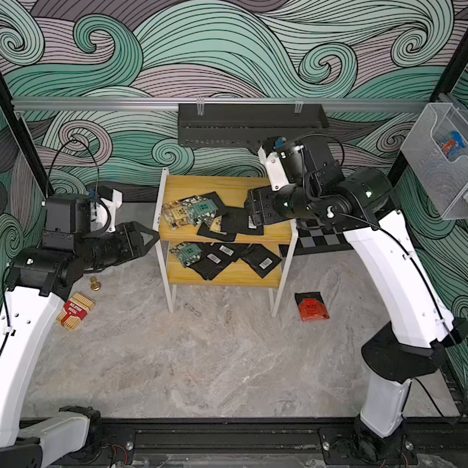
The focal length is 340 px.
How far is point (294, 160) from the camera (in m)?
0.488
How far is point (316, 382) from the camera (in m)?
0.842
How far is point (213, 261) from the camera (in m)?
0.874
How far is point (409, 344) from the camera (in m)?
0.459
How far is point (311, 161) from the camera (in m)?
0.469
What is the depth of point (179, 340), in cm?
91.3
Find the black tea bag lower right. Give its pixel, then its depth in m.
(262, 260), 0.875 m
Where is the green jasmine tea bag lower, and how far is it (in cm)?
(188, 253), 88.6 cm
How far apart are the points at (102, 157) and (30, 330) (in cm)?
81.2
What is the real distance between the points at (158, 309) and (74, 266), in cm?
51.7
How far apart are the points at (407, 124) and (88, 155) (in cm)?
100.2
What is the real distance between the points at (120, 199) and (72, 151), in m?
0.580
